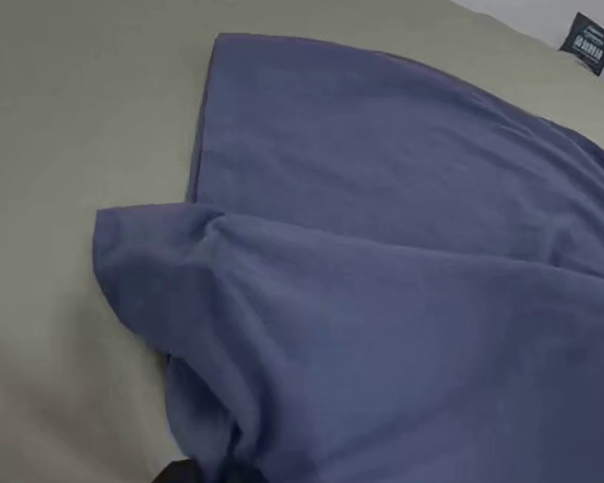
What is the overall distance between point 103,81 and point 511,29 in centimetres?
90.2

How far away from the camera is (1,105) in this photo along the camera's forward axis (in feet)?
0.627

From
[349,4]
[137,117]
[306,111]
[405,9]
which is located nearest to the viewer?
[137,117]

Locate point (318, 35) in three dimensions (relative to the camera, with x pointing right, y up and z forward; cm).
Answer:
(2.2, 19.0, 36.2)

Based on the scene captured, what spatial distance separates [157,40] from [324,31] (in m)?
0.164

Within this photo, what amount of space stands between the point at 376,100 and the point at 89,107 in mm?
179

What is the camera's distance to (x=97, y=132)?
19.2 centimetres

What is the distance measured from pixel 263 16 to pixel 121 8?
0.429 feet

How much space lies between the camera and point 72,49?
250mm

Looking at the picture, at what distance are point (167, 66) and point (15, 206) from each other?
5.88 inches

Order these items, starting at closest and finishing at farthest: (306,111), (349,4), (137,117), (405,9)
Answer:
(137,117) < (306,111) < (349,4) < (405,9)

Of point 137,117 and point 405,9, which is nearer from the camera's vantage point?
point 137,117

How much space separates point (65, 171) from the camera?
6.64 inches

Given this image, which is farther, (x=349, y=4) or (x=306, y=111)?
(x=349, y=4)

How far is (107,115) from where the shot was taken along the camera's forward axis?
204 millimetres

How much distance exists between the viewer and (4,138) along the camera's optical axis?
6.83 inches

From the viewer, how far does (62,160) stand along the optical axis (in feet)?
0.566

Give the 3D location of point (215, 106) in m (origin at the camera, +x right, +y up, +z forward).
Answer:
(-0.046, 0.077, 0.224)

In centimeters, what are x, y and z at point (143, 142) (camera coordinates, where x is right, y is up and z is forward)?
(-7.7, 5.1, 19.4)

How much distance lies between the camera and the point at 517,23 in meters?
0.865

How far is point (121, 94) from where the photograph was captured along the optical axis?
220 millimetres

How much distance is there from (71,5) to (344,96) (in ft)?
0.889
